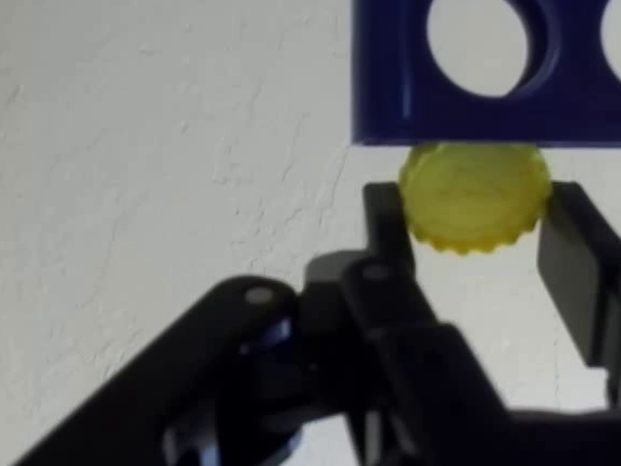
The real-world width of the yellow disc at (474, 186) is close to 3 cm.
